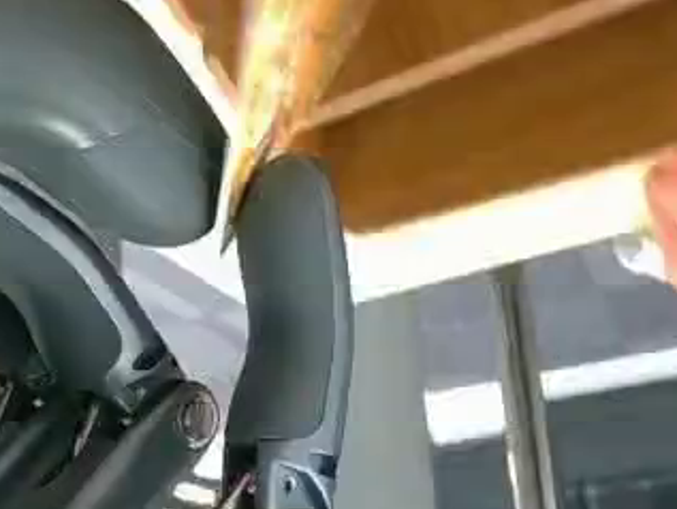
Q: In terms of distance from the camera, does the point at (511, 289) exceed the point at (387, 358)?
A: yes
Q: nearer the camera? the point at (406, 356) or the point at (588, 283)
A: the point at (406, 356)
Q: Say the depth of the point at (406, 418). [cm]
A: 112.0 centimeters
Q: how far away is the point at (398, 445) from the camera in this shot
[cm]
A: 110.4 centimeters
